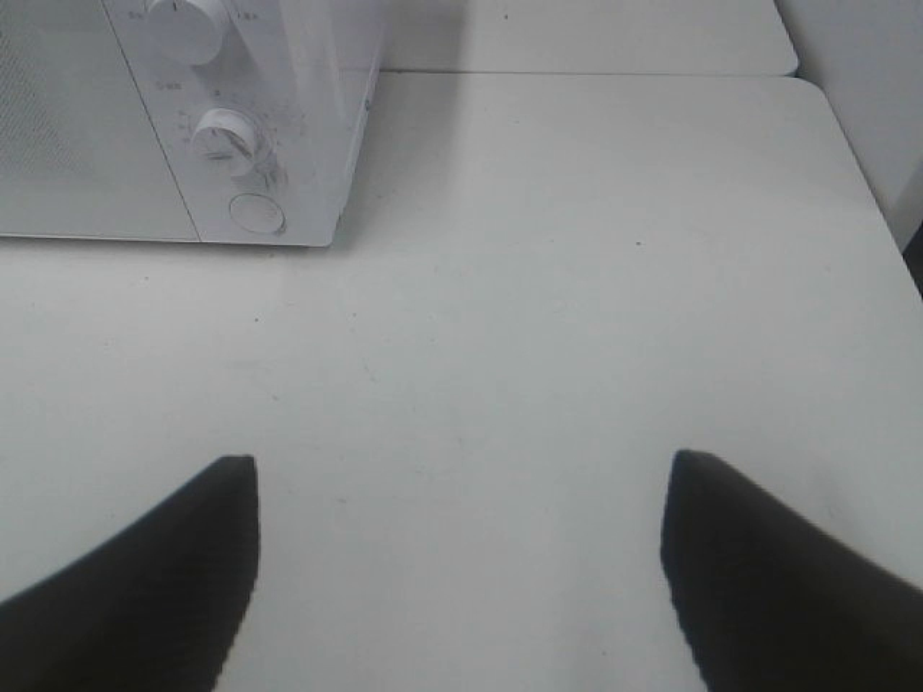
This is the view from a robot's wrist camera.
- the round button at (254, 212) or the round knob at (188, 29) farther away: The round button.
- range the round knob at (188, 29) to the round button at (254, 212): 5 inches.
